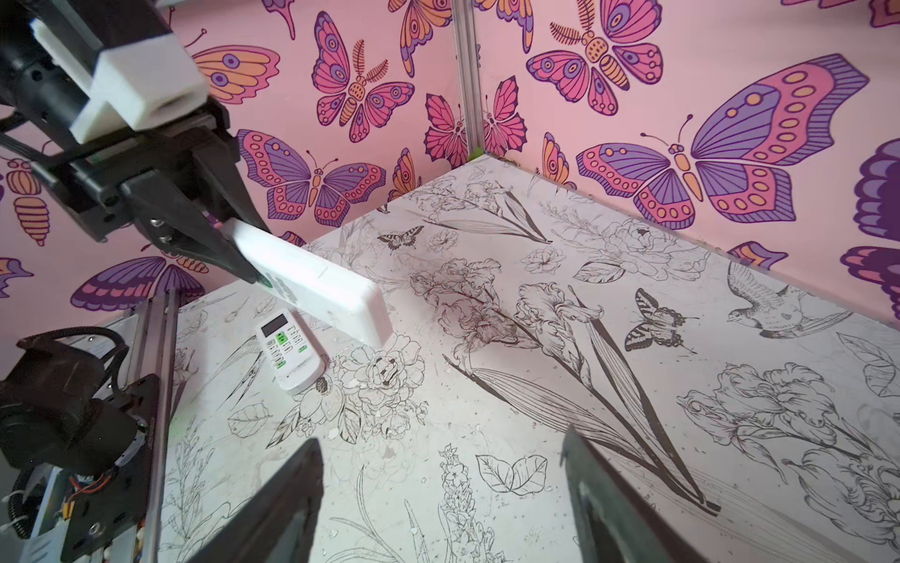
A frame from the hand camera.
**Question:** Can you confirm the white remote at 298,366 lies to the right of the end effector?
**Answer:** no

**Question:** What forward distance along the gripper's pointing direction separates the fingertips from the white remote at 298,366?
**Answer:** Estimated 0.255 m.

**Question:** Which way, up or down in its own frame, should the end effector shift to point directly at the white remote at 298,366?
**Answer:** You'd move down.

